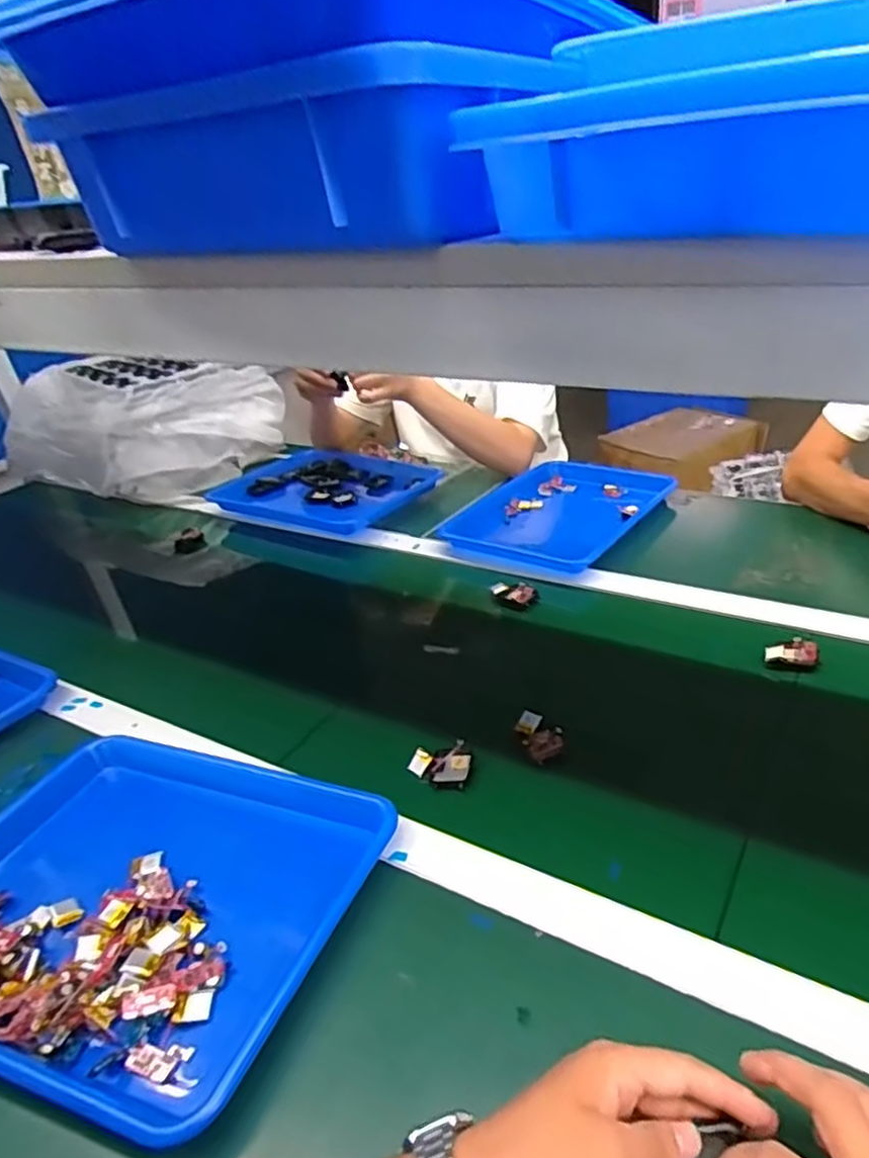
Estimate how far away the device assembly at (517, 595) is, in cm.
84.5
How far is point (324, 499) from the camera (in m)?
1.139
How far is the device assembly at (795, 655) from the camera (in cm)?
70.8
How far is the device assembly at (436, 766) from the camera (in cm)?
60.6
